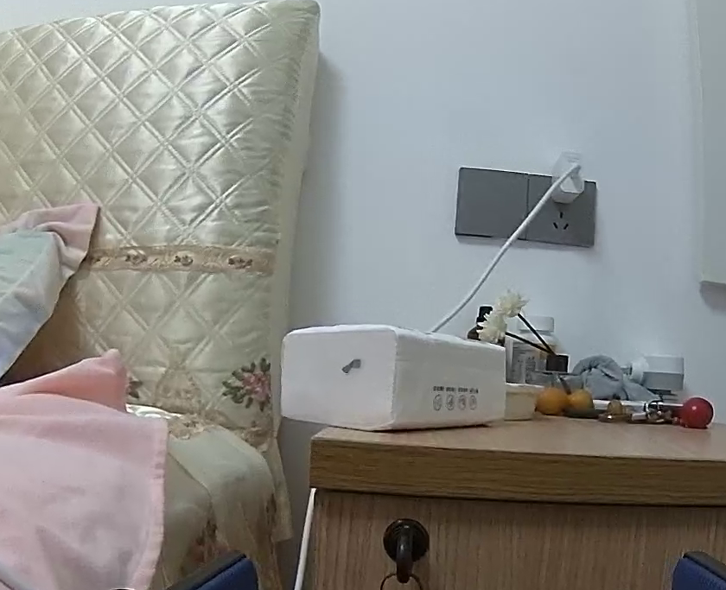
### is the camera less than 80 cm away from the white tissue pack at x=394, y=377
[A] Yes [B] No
A

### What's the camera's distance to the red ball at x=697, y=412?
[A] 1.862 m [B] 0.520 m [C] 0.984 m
B

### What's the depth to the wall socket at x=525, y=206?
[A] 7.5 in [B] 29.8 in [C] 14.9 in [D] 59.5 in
B

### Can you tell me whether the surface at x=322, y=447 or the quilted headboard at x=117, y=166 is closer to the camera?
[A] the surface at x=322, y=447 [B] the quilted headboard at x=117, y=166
A

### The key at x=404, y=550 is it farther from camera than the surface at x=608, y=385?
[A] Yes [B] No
B

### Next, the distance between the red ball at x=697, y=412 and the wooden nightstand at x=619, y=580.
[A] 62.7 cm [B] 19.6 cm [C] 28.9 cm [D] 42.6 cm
C

